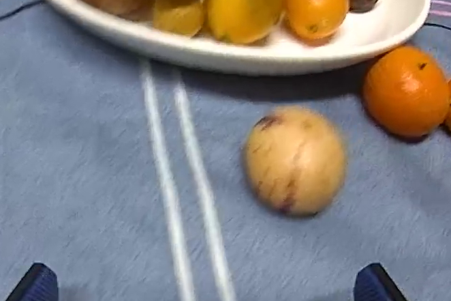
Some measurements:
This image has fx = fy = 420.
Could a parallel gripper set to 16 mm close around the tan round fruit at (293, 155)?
no
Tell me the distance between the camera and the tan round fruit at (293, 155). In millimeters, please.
about 143 mm
